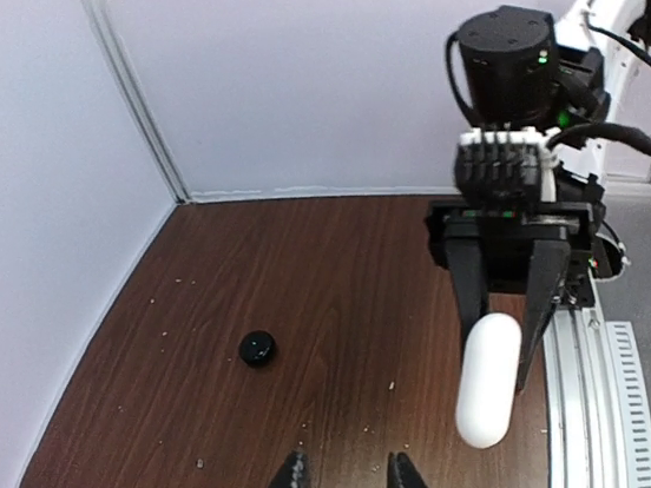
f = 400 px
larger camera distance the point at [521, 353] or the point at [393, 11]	point at [393, 11]
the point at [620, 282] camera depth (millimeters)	450
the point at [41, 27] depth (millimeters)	507
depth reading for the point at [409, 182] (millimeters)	743
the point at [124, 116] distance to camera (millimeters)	722
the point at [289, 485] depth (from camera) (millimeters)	73
